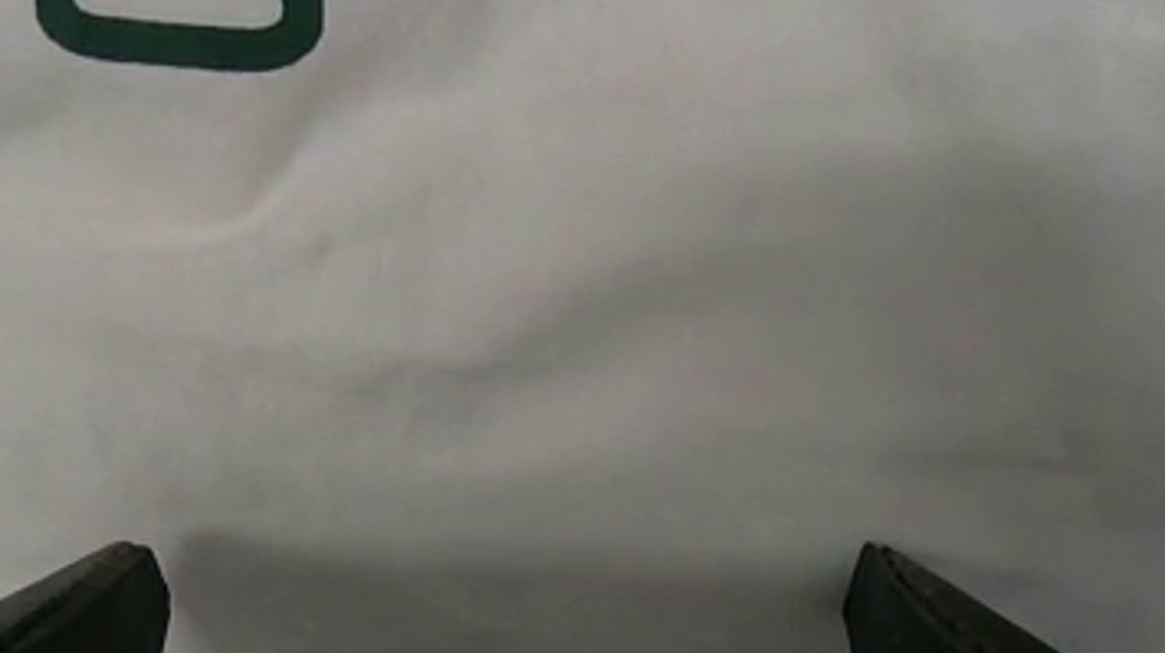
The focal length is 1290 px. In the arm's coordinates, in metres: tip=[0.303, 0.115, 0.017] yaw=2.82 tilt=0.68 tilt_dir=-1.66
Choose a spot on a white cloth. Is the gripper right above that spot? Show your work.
White cloth: at (976, 100)
Going straight down, the gripper lands at: (516, 565)
Gap right in the picture ≈ 0.049 m
Gap up in the picture ≈ 0.054 m
Picture right, in the arm's axes = (cos(yaw), sin(yaw)) = (cos(2.82), sin(2.82)) = (-0.949, 0.316)
Picture up, in the arm's axes = (-sin(yaw), cos(yaw)) = (-0.316, -0.949)
Move = gap right · picture right + gap up · picture up = 0.049 · (-0.949, 0.316) + 0.054 · (-0.316, -0.949) = (-0.064, -0.036) m
Target = tip + move = (0.303, 0.115) + (-0.064, -0.036) = (0.239, 0.079) m
Distance to move = √((-0.064)² + (-0.036)²) = 0.073 m
Lined up (within 0.02 m)? 0.073 ≥ 0.02, so no
